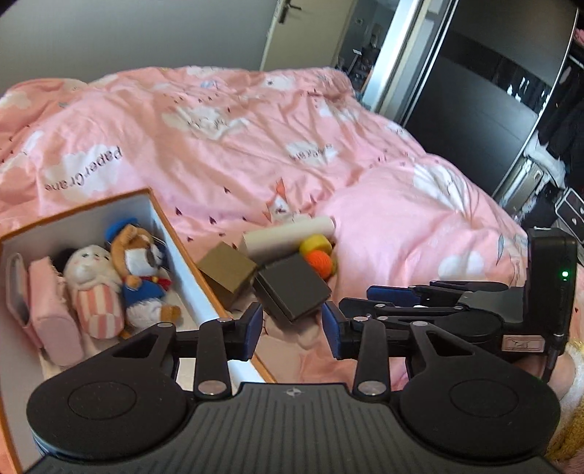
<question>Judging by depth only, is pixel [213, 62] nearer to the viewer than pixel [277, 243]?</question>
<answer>no</answer>
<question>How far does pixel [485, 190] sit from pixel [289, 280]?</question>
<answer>approx. 192.5 cm</answer>
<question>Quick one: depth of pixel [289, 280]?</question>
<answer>approx. 33.6 cm</answer>
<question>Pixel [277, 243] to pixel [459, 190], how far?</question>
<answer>approx. 48.0 cm</answer>
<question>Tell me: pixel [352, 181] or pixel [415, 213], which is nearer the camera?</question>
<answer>pixel [415, 213]</answer>
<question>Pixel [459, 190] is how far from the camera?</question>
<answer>approx. 56.1 cm</answer>
